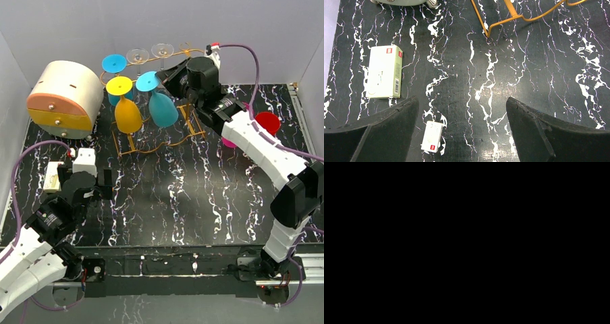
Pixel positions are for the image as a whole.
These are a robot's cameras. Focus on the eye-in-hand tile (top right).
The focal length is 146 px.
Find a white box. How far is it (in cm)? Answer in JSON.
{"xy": [385, 76], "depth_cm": 29.6}
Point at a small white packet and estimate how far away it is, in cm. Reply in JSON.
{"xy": [432, 136], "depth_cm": 28.2}
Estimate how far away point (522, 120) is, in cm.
10.8
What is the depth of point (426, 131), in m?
0.286
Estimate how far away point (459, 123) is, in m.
0.300
